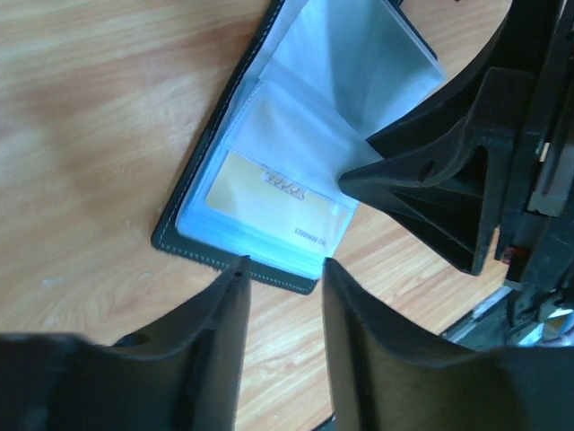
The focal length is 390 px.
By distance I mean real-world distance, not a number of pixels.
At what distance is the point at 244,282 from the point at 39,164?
8.9cm

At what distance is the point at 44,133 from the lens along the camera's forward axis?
0.461 feet

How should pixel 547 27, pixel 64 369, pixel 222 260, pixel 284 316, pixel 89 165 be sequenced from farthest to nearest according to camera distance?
pixel 284 316, pixel 222 260, pixel 89 165, pixel 547 27, pixel 64 369

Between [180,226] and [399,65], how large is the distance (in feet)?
0.438

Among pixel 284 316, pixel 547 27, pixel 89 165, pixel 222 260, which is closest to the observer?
pixel 547 27

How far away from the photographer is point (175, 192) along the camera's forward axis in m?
0.170

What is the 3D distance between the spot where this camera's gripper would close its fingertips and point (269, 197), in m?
0.047

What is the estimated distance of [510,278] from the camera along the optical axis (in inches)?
6.03

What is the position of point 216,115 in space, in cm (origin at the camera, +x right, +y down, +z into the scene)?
(-3.1, -4.4, 17.0)

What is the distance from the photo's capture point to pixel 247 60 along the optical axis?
166 mm

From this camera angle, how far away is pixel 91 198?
156mm

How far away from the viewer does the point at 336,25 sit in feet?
0.566

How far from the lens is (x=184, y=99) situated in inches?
6.37

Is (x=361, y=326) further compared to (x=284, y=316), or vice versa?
(x=284, y=316)

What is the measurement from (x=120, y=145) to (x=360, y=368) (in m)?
0.128

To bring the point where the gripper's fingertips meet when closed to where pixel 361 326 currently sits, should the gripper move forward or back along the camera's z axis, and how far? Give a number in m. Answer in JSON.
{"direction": "back", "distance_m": 0.067}

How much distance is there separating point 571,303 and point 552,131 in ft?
1.304

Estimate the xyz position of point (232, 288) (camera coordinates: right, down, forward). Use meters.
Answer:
(-0.015, 0.020, 0.107)

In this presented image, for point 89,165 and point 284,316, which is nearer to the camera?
point 89,165

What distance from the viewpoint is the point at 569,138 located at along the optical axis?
0.298ft

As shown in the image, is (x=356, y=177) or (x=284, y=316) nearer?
(x=356, y=177)

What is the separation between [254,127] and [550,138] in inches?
4.40

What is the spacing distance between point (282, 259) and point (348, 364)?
0.380 feet

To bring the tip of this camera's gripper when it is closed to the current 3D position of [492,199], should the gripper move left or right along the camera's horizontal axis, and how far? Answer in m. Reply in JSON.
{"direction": "right", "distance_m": 0.063}

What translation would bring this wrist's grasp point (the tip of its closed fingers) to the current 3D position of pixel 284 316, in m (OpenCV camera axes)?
(-0.001, 0.042, 0.084)

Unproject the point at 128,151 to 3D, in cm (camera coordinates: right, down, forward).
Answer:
(-6.4, -2.6, 15.8)

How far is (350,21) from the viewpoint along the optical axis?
0.175m
